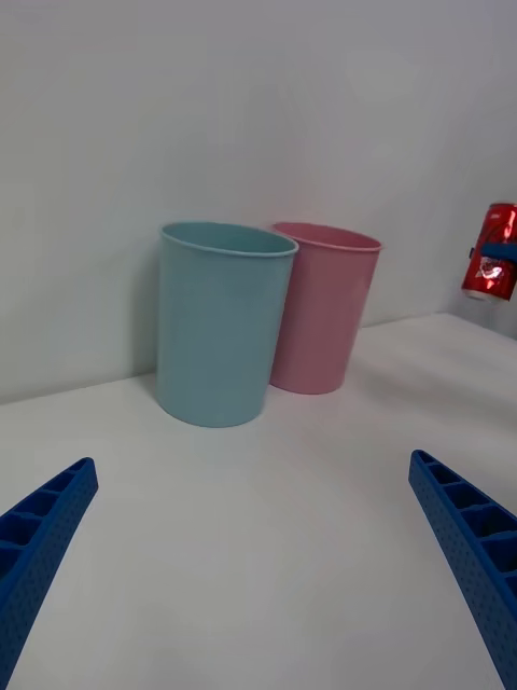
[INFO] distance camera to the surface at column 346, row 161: 27 inches
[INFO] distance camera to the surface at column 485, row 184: 37 inches
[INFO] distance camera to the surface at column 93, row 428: 19 inches
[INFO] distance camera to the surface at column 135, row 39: 18 inches
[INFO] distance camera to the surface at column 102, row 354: 22 inches
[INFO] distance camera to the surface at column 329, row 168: 26 inches
